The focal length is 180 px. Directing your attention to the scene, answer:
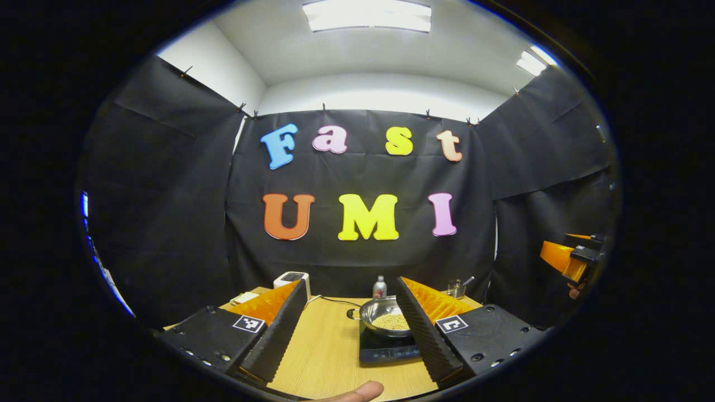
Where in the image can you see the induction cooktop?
[389, 350]

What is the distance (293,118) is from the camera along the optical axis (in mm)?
1140

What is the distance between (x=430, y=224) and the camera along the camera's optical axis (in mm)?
988

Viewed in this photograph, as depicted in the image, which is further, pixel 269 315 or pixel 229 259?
pixel 229 259

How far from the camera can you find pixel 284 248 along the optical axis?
941 millimetres

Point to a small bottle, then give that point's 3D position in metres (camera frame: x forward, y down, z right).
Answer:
[380, 287], at (0.673, 0.395, 0.099)

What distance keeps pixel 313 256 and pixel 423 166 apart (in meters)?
0.933

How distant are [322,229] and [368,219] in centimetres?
27.4

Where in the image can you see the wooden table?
(329, 357)

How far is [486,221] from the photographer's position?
93.9 centimetres

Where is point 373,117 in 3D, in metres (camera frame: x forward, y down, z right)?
(1.186, -0.734, 0.126)

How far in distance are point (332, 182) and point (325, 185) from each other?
1.69 inches

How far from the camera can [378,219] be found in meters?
1.030

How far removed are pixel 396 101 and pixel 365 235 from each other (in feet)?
5.253

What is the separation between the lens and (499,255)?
0.821 meters

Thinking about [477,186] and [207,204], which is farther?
[477,186]

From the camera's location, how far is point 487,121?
1.054 metres

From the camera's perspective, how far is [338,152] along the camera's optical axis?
1104 mm

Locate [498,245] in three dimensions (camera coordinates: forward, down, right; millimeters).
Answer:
(856, 300, 915)

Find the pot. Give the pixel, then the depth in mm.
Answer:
[385,316], 495 mm

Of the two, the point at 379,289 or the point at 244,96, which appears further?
the point at 244,96
